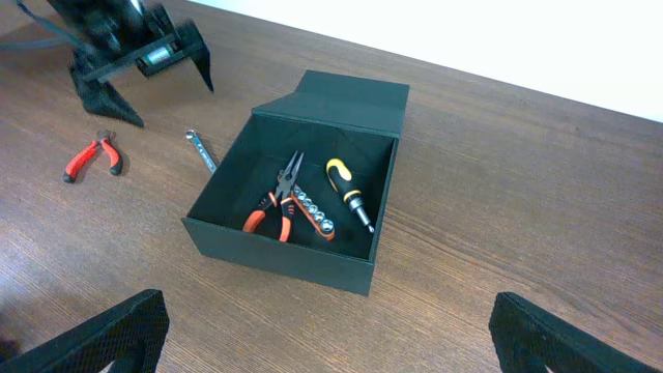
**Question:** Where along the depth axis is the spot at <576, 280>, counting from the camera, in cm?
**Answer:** 38.9 centimetres

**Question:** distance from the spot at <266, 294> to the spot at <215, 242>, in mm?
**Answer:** 81 millimetres

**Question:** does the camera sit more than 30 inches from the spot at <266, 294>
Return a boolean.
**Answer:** False

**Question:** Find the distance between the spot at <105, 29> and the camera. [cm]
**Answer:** 29.8 centimetres

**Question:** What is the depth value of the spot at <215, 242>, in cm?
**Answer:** 36.7 centimetres

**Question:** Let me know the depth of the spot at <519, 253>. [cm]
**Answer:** 41.1 centimetres

